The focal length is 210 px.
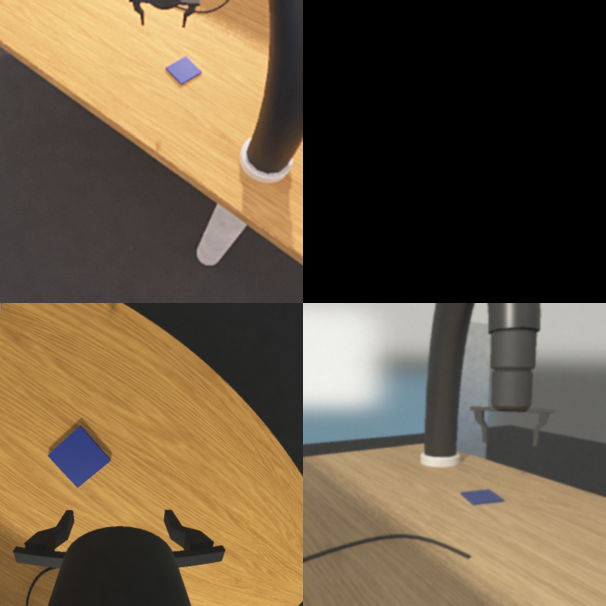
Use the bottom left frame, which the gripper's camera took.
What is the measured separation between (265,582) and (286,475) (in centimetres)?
28.6

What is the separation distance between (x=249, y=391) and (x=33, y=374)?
1189 millimetres

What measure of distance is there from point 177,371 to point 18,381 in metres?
0.19

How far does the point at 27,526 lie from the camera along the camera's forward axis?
24.8 cm

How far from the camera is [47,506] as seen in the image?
0.25 metres

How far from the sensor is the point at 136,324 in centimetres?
21.1

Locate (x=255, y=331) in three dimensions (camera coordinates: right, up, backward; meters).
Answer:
(0.676, 0.741, -1.020)

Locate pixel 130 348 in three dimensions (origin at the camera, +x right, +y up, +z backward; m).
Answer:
(-0.021, 0.123, -0.218)

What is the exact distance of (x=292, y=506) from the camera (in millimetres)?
331

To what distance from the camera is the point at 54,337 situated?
19.7 centimetres

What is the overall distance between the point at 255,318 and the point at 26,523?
1.48 metres

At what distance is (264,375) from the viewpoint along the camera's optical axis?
3.595 ft

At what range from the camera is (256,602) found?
41.1 cm

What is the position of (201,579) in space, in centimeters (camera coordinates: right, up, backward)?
(10.2, -23.2, -33.3)

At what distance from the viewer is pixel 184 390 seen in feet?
0.79

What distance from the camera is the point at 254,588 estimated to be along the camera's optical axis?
384 mm
